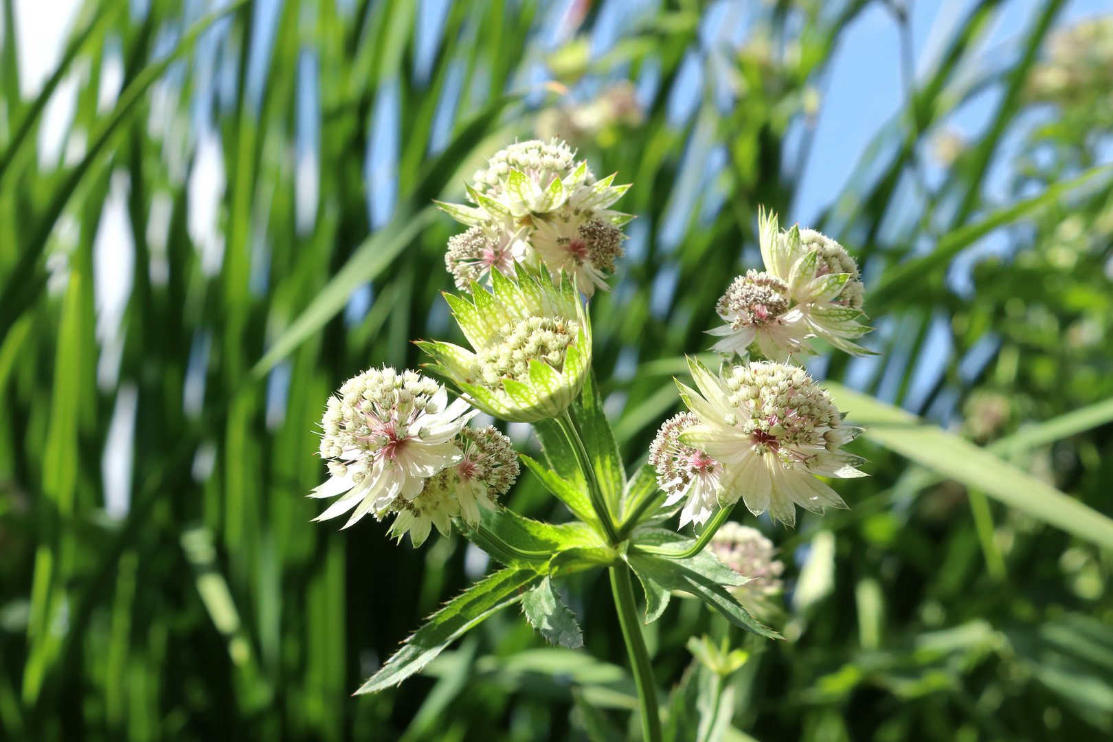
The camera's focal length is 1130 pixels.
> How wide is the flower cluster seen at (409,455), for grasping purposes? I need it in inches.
1.3 inches
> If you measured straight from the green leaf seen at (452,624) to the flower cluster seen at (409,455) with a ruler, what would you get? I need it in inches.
1.1 inches
